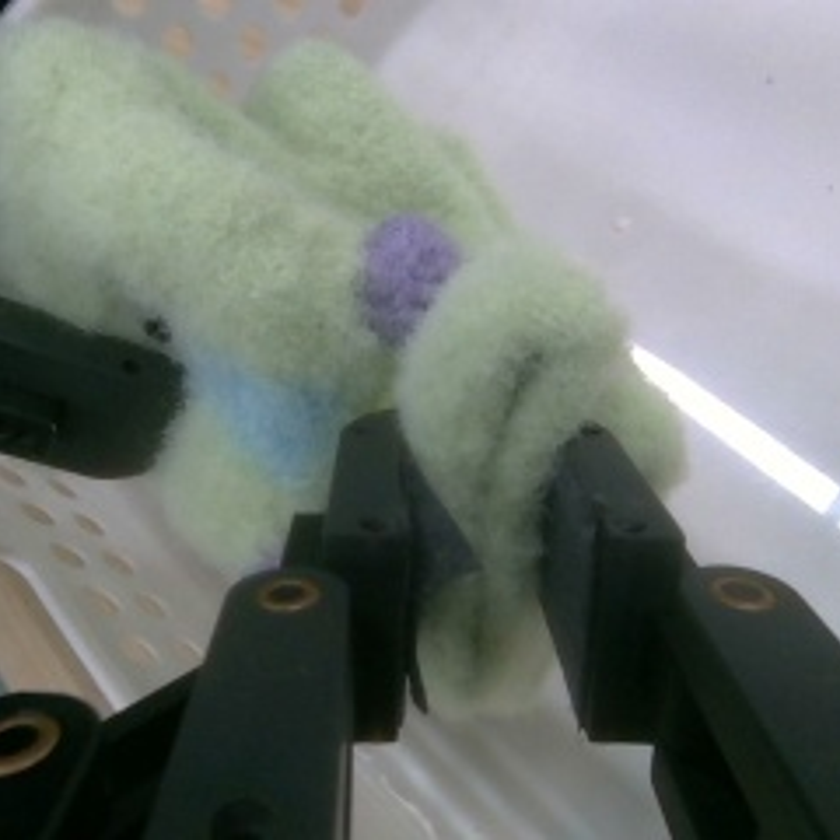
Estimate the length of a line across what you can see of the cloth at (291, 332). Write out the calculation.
Actual size ≈ 6.2 cm
Edges: (154, 463), (474, 159)
Size in the image = √((474 − 154)² + (463 − 159)²) = 441 px
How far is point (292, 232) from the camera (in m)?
0.092
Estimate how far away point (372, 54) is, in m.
0.228
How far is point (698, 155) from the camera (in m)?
0.183
